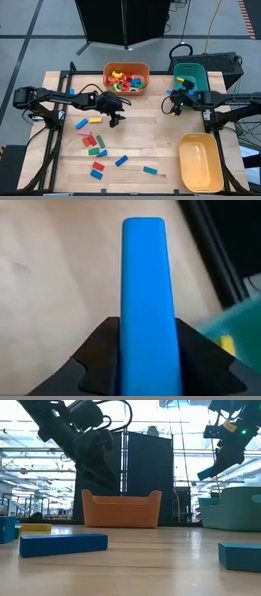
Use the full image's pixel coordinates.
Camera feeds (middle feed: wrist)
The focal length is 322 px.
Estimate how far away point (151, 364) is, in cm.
7.9
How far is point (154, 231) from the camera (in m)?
0.106
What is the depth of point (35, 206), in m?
0.277
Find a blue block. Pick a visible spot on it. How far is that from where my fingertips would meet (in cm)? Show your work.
Where the fingertips would meet: pixel (143, 328), depth ≈ 10.9 cm
Blue block: pixel (143, 322), depth ≈ 8.6 cm
Ahead = object depth − fingertip depth = 8.6 − 10.9 = -2.3 cm
Right of the fingertips ≈ -0.2 cm
Down from the fingertips ≈ -0.5 cm
Distance = √(ahead² + right² + down²) = √((-2.3)² + (-0.2)² + (-0.5)²) = 2.4 cm
